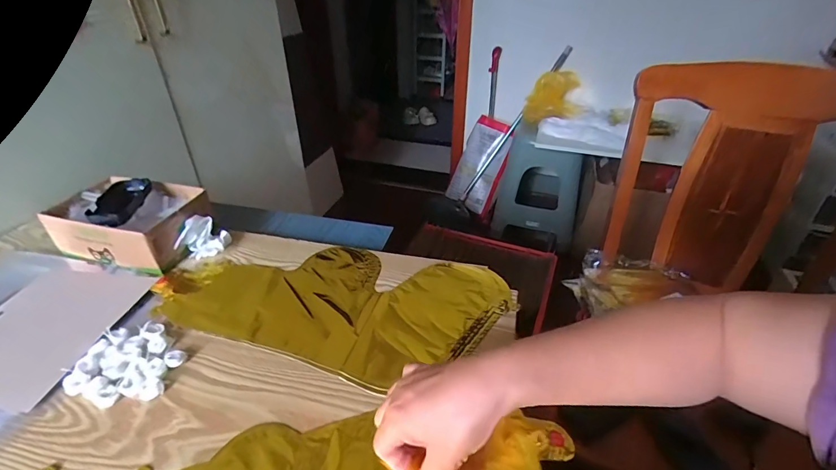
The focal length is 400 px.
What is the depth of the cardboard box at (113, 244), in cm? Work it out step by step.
Endpoints: (37, 215), (211, 207)
Physical size: about 25.4 cm
Size in pixels = sqrt((211 - 37)^2 + (215 - 207)^2) = 174 px
Distance = focal length * physical size / size in pixels = 400 * 25.4 / 174 = 58.4 cm
